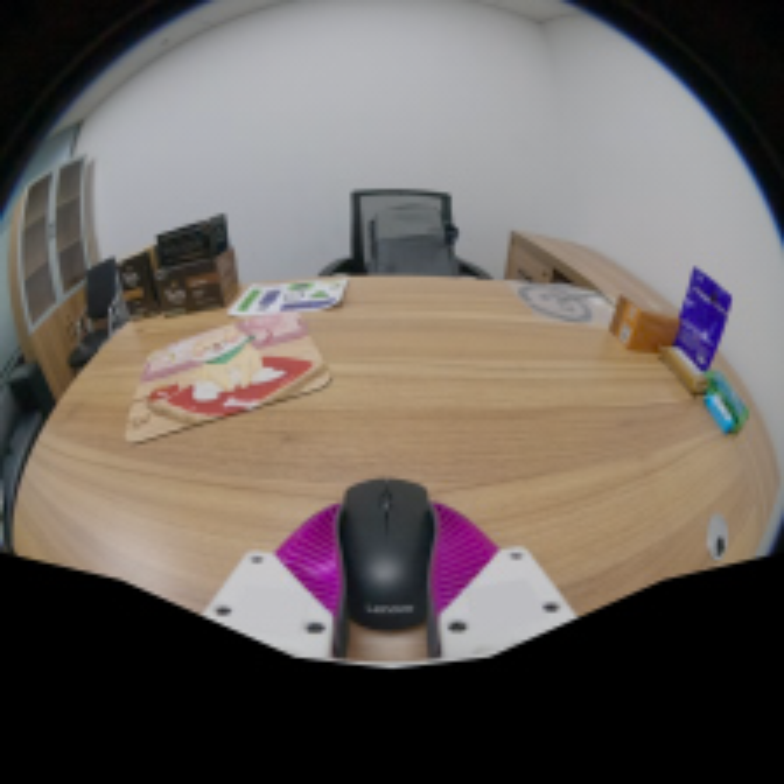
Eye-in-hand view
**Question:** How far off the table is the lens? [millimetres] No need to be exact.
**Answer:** The camera is at 203 millimeters.

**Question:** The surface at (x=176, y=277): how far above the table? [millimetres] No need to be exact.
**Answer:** It's 77 millimeters up.

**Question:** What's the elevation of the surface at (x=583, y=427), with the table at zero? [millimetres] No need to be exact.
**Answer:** It's 0 millimeters up.

